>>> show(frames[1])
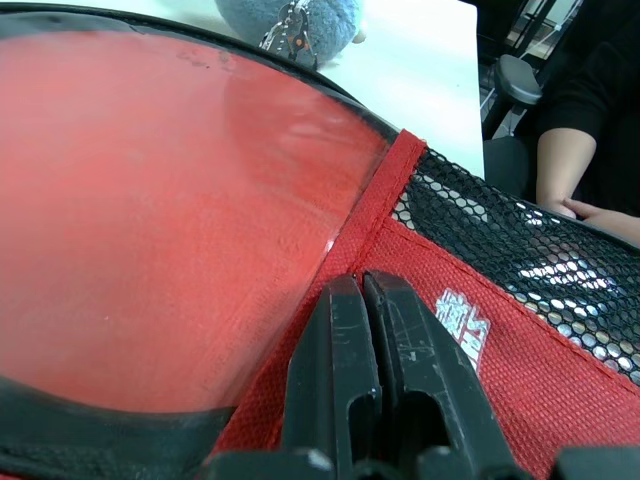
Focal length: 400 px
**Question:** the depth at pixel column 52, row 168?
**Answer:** The camera is 10.9 centimetres from pixel column 52, row 168.

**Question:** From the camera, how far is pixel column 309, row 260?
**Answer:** Looks like 11.1 centimetres.

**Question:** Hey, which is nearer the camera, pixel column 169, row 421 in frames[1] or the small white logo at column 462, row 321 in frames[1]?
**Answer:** Pretty sure it's pixel column 169, row 421 in frames[1].

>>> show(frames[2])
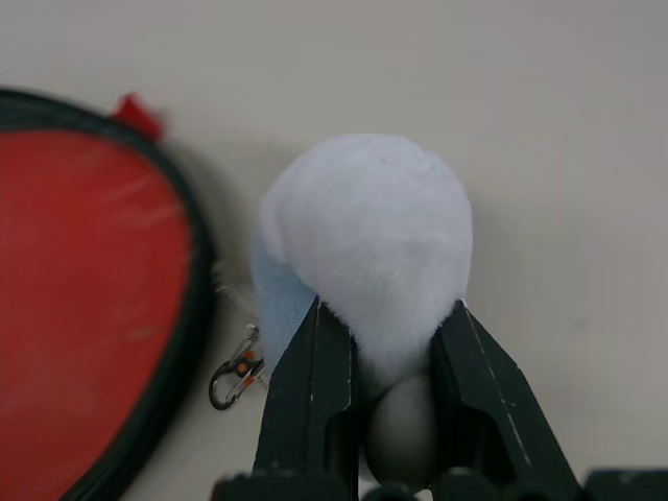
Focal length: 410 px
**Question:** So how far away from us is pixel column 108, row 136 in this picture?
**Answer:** Estimated at 18.9 centimetres.

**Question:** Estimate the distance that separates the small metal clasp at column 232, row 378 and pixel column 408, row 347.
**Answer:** Somewhere around 10.8 centimetres.

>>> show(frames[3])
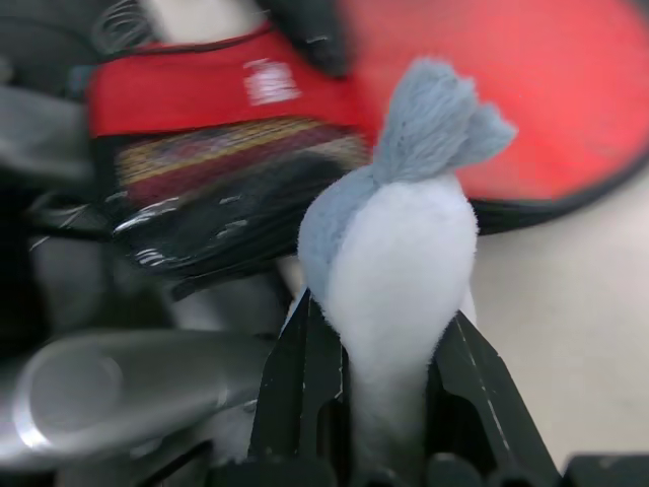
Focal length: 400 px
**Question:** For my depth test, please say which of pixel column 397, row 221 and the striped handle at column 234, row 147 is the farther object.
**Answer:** The striped handle at column 234, row 147, it's more distant.

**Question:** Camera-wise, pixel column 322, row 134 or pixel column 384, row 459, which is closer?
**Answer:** Pixel column 384, row 459 is closest.

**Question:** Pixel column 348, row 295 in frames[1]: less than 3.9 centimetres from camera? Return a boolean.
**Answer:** false

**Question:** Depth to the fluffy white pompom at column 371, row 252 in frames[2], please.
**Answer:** I'd estimate 6.8 centimetres.

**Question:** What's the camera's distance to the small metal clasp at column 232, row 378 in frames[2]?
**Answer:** 15.8 centimetres, roughly.

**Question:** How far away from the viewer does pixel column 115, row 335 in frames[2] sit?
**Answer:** Roughly 15.3 centimetres.

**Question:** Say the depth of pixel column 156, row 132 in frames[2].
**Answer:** The depth is 19.6 centimetres.

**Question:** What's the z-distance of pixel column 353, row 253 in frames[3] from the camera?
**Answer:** Pixel column 353, row 253 in frames[3] sits about 6.2 centimetres away.

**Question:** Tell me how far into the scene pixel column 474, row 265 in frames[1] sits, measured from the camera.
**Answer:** 11.9 centimetres or so.

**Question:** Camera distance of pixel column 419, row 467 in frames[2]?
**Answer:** Pixel column 419, row 467 in frames[2] sits about 6.6 centimetres away.

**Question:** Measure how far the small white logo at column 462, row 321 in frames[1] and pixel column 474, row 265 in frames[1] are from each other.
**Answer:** Approximately 2.1 centimetres.

